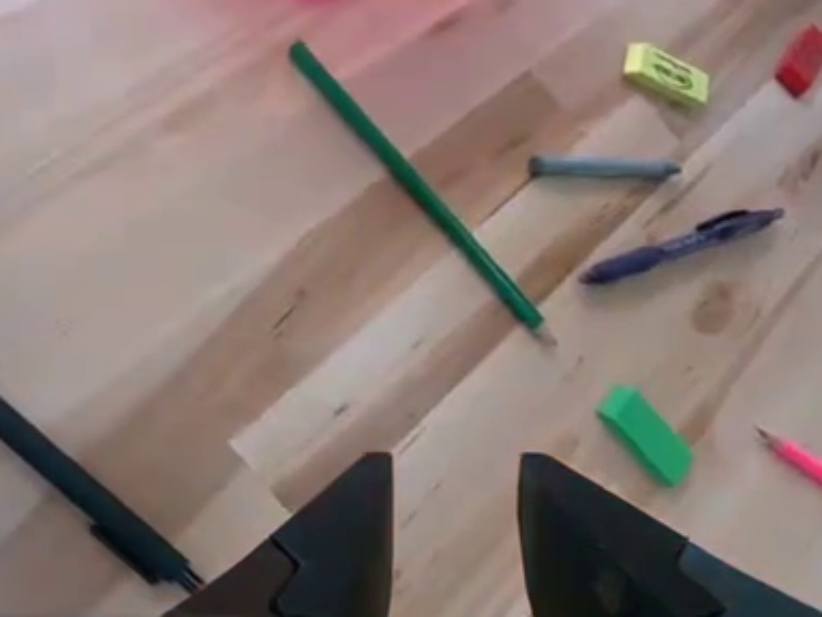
1. Imagine wiping the image blank with a sideways stroke beginning at the left border. Does the black pen located at (120,530) vanish ahead of the centre point?
yes
2. Cutting a strip off one side of this photo to lose the black pen located at (120,530) but keep the green pencil located at (343,103), which side should I cut, right or left?
left
